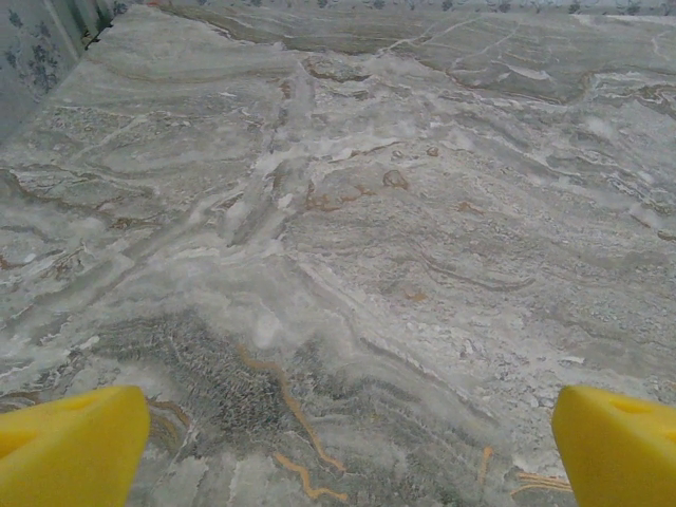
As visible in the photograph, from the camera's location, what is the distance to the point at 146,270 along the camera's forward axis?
0.189 metres

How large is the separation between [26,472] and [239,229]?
15.0 cm

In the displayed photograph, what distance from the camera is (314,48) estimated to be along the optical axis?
320mm

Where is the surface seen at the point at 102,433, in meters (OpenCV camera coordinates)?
(-0.045, 0.035, 0.079)

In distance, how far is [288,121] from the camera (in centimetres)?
25.9

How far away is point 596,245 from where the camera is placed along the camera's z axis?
19.9 centimetres

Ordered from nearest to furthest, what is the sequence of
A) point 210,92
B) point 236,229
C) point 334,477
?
point 334,477 < point 236,229 < point 210,92

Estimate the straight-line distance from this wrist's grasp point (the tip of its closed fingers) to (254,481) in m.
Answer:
0.066

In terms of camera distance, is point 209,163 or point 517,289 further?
point 209,163

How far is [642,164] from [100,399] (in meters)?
0.283

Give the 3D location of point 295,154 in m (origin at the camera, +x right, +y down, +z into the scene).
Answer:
(-0.024, -0.057, 0.240)

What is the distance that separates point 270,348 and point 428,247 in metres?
0.087

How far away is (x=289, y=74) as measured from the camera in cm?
29.5

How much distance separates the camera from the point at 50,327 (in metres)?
0.171

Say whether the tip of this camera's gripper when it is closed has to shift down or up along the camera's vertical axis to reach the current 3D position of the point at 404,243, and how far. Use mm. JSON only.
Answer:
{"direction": "up", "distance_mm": 39}

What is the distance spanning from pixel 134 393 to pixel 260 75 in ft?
0.848

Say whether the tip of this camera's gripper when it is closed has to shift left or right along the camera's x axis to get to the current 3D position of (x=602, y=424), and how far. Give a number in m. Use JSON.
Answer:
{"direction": "right", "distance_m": 0.048}

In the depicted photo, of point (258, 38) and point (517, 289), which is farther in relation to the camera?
point (258, 38)

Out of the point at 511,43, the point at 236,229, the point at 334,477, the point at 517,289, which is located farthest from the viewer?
the point at 511,43

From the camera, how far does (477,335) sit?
6.68 inches

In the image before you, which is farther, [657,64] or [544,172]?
[657,64]

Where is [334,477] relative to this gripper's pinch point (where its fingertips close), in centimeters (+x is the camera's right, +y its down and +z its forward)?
(-0.2, 4.0, 4.4)

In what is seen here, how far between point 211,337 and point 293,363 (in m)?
0.036

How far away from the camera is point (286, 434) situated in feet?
0.478

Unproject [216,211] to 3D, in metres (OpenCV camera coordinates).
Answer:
(-0.061, -0.021, 0.212)

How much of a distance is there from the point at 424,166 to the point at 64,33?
1.218 feet

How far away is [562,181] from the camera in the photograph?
22.7cm
